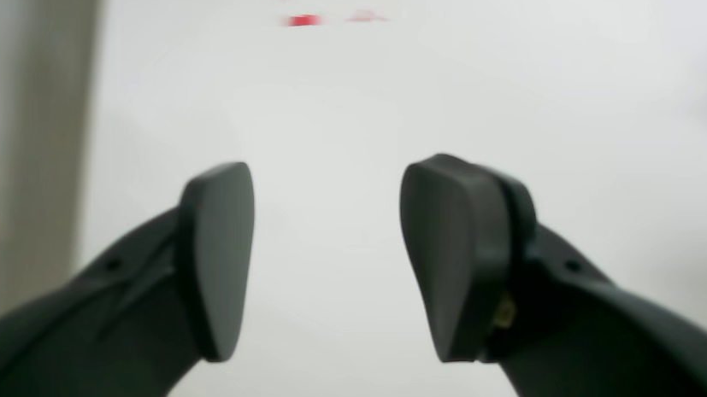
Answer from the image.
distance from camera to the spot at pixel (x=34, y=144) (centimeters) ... 37.1
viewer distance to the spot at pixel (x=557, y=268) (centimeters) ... 7.7
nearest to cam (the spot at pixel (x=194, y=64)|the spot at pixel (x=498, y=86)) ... spot at pixel (x=498, y=86)
